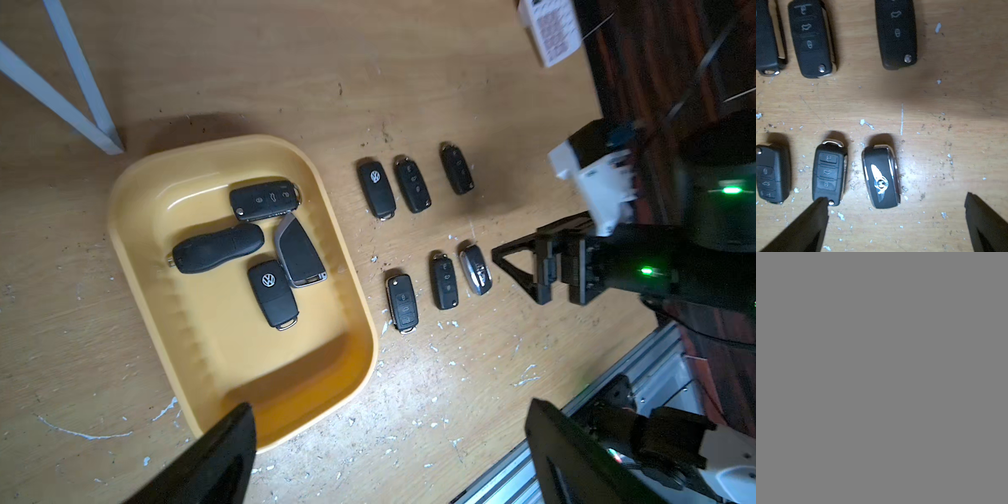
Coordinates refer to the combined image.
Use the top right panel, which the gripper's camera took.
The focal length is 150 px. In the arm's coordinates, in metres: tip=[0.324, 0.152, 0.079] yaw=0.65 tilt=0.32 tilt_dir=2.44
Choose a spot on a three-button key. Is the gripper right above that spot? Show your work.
Three-button key: at (828, 171)
Going straight down, the gripper lands at: (899, 156)
Gap right in the picture ≈ -0.071 m
Gap up in the picture ≈ -0.010 m
Picture right, in the arm's axes = (cos(yaw), sin(yaw)) = (cos(0.65), sin(0.65)) = (0.796, 0.605)
Picture up, in the arm's axes = (-sin(yaw), cos(yaw)) = (-0.605, 0.796)
Move = gap right × picture right + gap up × picture up = -0.071 × (0.796, 0.605) + (-0.010) × (-0.605, 0.796) = (-0.050, -0.051) m
Target = tip + move = (0.324, 0.152) + (-0.050, -0.051) = (0.274, 0.101) m
Length of the move = √((-0.050)² + (-0.051)²) = 0.071 m
Lined up (within 0.02 m)? 0.071 ≥ 0.02, so no
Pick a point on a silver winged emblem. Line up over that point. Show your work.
Silver winged emblem: at (882, 178)
Going straight down, the gripper lands at: (899, 156)
Gap right in the picture ≈ -0.015 m
Gap up in the picture ≈ -0.014 m
Picture right, in the arm's axes = (cos(yaw), sin(yaw)) = (cos(0.65), sin(0.65)) = (0.796, 0.605)
Picture up, in the arm's axes = (-sin(yaw), cos(yaw)) = (-0.605, 0.796)
Move = gap right × picture right + gap up × picture up = -0.015 × (0.796, 0.605) + (-0.014) × (-0.605, 0.796) = (-0.003, -0.020) m
Target = tip + move = (0.324, 0.152) + (-0.003, -0.020) = (0.321, 0.132) m
Length of the move = √((-0.003)² + (-0.020)²) = 0.02022 m
Lined up before moving (within 0.02 m)? 0.02022 ≥ 0.02, so no
